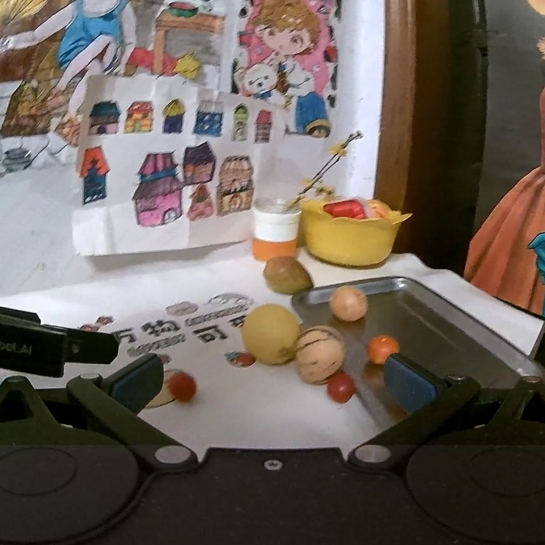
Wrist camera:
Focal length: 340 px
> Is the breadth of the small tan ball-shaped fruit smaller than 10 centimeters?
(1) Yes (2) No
1
